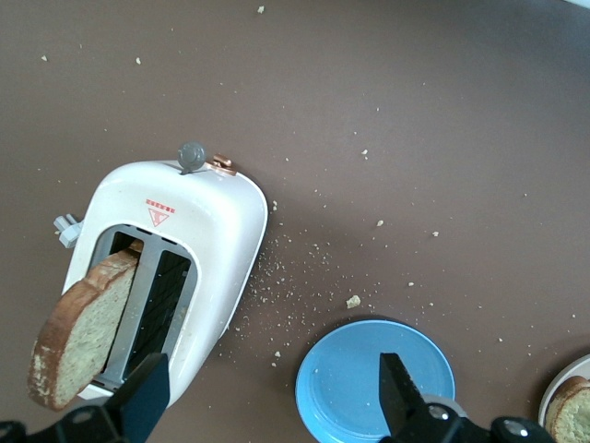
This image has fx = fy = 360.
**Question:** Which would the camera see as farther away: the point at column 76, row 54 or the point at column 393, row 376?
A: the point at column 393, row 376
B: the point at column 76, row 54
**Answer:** B

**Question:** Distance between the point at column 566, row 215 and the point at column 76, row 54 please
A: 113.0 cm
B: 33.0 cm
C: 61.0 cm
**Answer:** C

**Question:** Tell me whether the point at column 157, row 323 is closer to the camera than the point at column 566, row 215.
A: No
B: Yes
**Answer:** B

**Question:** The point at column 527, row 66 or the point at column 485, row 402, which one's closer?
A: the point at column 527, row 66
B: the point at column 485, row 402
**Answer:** A

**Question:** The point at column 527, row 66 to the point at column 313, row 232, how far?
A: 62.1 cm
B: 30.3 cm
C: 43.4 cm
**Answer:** B

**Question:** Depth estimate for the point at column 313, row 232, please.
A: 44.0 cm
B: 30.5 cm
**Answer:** A

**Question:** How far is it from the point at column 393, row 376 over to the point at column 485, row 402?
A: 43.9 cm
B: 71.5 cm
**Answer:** A

